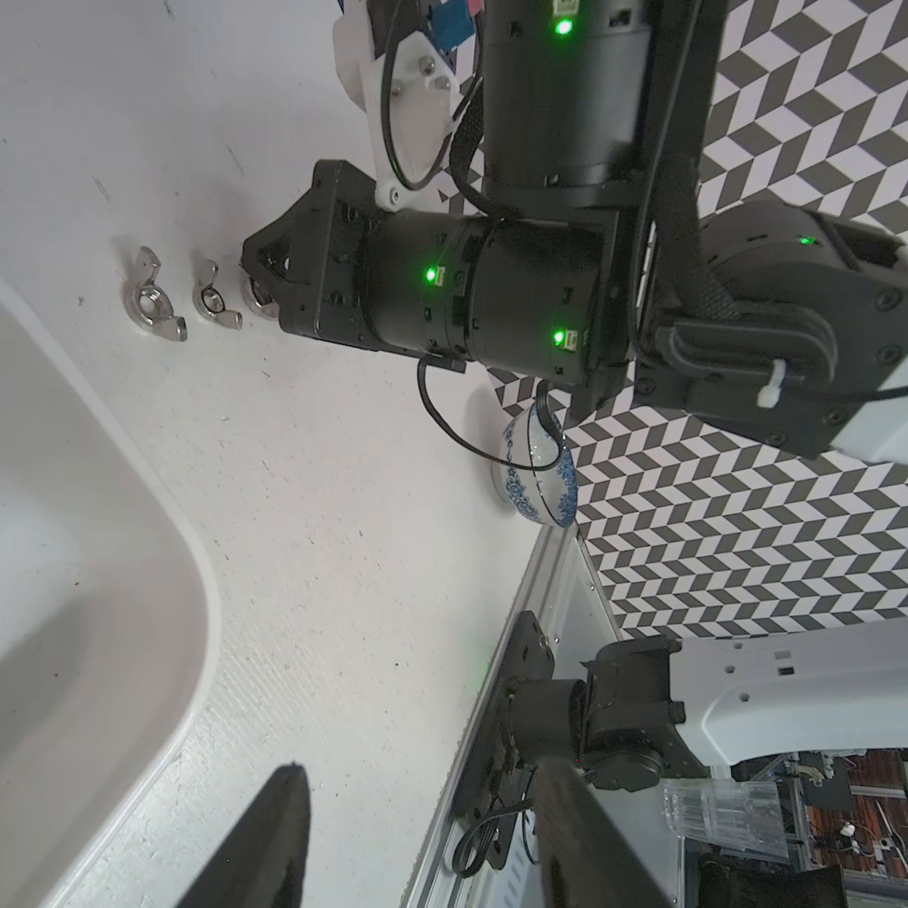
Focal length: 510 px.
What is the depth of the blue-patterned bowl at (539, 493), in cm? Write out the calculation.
Physical size ~ 10.7 cm
Edges: (504, 431), (572, 522)
Apparent size = sqrt((572 - 504)**2 + (522 - 431)**2) = 114 px
Depth = focal length * physical size / apparent size = 510 * 10.7 / 114 = 47.9 cm
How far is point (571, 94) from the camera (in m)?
0.15
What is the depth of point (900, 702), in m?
0.25
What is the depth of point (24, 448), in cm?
16.3
